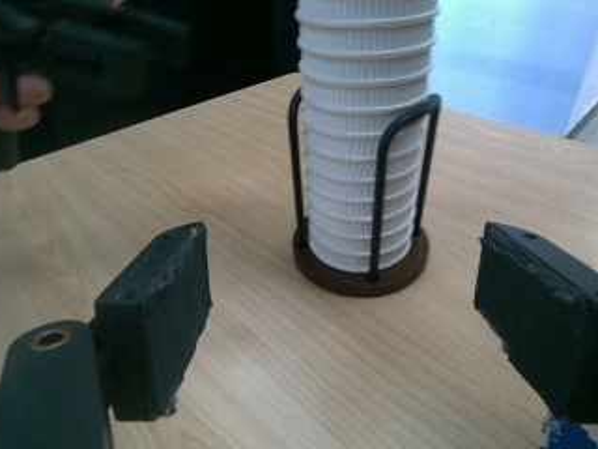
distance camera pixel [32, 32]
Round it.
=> ~18 cm
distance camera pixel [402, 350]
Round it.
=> ~25 cm
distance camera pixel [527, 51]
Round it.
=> ~156 cm
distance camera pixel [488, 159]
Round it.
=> ~44 cm
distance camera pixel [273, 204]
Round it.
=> ~39 cm
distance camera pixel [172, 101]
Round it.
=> ~135 cm
